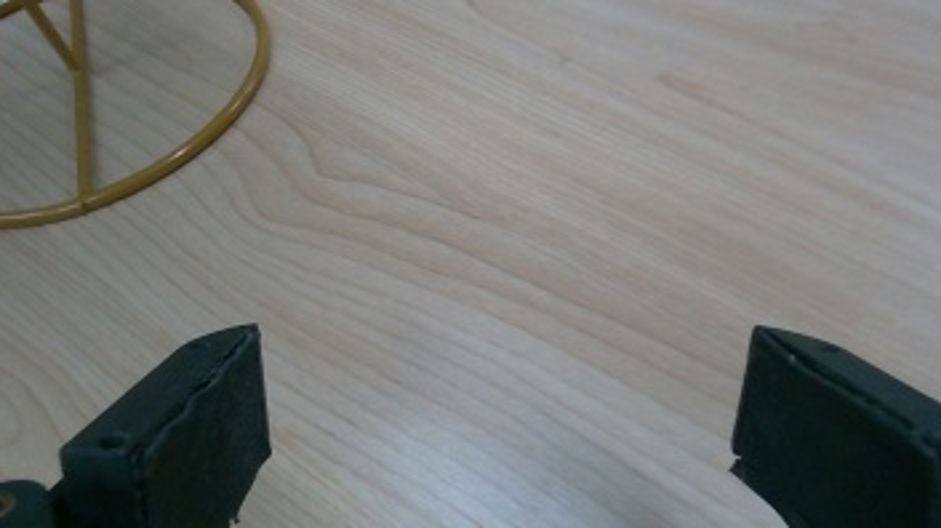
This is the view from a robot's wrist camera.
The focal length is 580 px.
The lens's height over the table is 5.5 inches.
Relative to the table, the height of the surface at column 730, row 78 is 0.0 inches.
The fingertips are 1.6 inches off the table.
